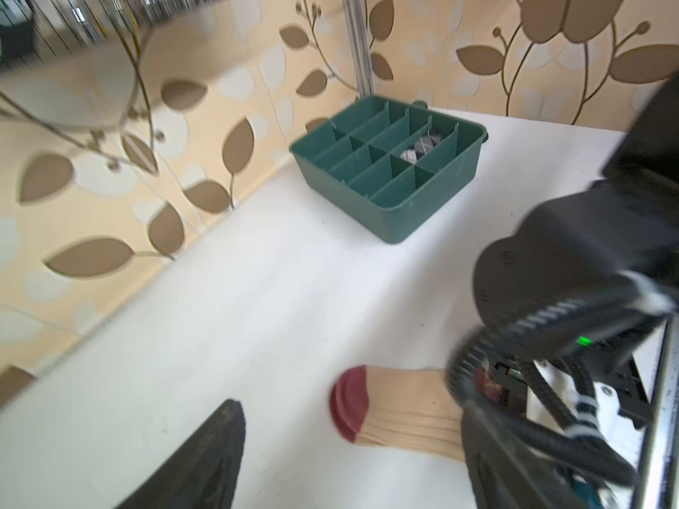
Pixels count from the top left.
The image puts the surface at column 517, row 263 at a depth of 13.4 cm.
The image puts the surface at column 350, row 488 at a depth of 28.6 cm.
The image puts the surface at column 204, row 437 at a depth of 7.6 cm.
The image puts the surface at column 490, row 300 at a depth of 15.3 cm.
